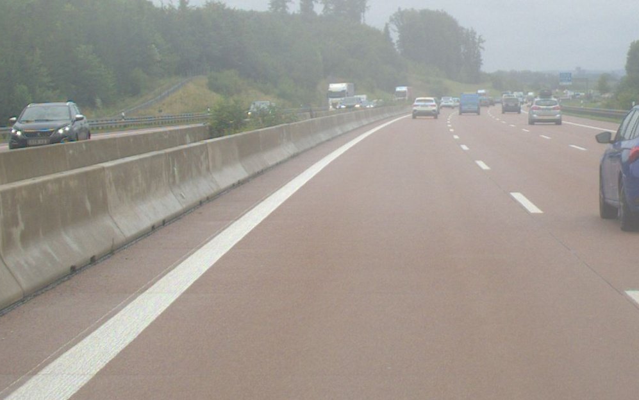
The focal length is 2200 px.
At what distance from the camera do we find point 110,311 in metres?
16.0

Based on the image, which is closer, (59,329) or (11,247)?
(59,329)

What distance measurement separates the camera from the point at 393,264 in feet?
66.1

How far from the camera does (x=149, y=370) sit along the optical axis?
492 inches

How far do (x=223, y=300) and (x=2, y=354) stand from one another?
384 cm

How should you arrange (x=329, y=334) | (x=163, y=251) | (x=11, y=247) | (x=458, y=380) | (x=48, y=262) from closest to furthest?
1. (x=458, y=380)
2. (x=329, y=334)
3. (x=11, y=247)
4. (x=48, y=262)
5. (x=163, y=251)

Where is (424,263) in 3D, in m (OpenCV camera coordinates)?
(0.96, 0.58, 20.18)

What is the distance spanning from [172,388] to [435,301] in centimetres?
517

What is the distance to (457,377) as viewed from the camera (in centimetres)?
1221

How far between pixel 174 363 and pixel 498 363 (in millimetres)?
1882

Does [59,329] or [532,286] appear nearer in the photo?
[59,329]

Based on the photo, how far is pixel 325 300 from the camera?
16634 mm

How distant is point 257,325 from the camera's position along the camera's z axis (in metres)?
14.9

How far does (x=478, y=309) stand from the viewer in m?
16.0

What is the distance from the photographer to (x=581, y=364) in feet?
42.0

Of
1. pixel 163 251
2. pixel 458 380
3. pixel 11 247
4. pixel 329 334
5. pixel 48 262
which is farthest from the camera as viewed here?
pixel 163 251

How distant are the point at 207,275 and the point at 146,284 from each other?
39.3 inches

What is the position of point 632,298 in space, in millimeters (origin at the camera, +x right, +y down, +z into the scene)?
(2430, 758, 16976)

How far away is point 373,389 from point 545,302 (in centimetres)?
513

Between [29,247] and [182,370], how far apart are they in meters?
4.51

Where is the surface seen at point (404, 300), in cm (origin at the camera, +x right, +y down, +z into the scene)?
(64, 76, 1663)

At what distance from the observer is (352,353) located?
520 inches

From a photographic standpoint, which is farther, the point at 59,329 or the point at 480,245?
the point at 480,245
